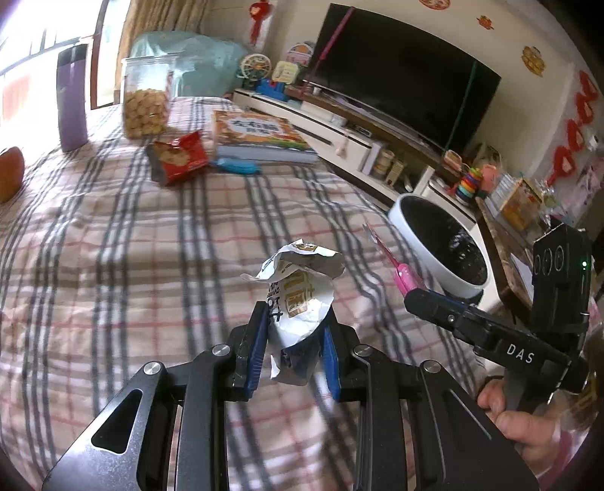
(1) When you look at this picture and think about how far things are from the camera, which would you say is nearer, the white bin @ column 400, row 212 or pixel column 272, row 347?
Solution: Looks like pixel column 272, row 347.
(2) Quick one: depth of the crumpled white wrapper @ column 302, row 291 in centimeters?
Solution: That's 10.3 cm.
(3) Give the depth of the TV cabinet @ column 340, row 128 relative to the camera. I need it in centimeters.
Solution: It's roughly 130.6 cm from the lens.
